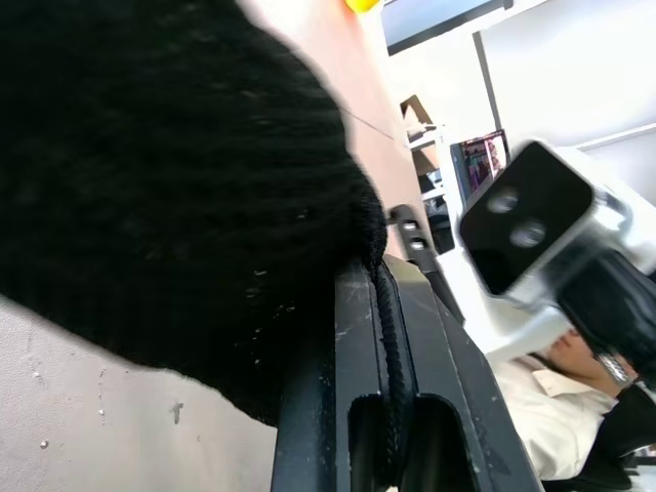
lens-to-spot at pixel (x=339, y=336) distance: 6.3 cm.
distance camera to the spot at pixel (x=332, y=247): 7.6 cm.
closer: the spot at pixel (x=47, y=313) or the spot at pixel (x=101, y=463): The spot at pixel (x=47, y=313).
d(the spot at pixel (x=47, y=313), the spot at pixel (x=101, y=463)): 10.2 cm.
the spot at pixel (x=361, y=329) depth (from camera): 6.4 cm.
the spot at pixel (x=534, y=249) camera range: 12.6 cm.
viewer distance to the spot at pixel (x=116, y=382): 14.9 cm.
